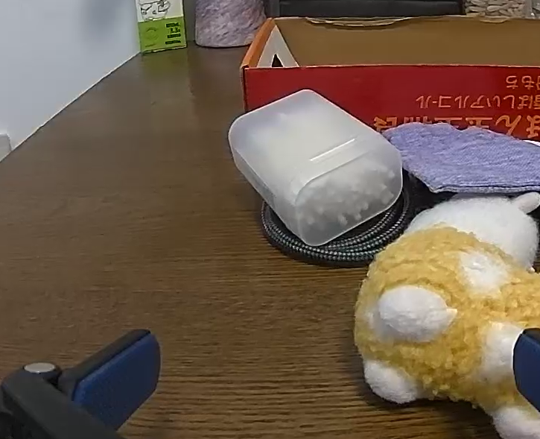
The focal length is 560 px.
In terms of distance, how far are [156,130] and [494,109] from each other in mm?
297

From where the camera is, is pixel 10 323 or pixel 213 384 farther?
pixel 10 323

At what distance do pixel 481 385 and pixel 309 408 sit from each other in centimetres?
6.9

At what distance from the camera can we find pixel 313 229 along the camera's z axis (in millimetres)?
280

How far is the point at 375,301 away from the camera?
189mm

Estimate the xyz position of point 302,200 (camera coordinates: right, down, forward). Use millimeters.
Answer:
(16, -9, 271)

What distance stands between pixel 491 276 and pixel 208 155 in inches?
11.62

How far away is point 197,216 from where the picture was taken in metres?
0.350

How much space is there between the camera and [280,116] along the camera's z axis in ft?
1.017

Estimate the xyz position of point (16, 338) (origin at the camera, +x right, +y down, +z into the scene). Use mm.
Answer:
(-129, 60, 255)

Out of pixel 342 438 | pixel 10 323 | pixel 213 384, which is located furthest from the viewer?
pixel 10 323

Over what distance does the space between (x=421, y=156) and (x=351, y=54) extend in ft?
1.049

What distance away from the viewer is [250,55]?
1.320ft

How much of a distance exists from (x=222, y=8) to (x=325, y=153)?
0.580m

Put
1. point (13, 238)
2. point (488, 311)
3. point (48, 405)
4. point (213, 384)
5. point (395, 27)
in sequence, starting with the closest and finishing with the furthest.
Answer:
point (48, 405) < point (488, 311) < point (213, 384) < point (13, 238) < point (395, 27)

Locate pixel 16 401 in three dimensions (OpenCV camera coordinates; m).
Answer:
(-0.045, 0.032, 0.087)

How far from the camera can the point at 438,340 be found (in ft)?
0.571

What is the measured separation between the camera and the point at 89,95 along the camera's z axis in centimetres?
63.4

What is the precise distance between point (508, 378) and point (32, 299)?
0.238m

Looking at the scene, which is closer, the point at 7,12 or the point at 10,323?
the point at 10,323

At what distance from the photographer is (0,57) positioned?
38.19 inches

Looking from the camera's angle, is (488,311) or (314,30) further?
(314,30)

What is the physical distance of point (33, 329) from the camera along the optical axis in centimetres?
26.0
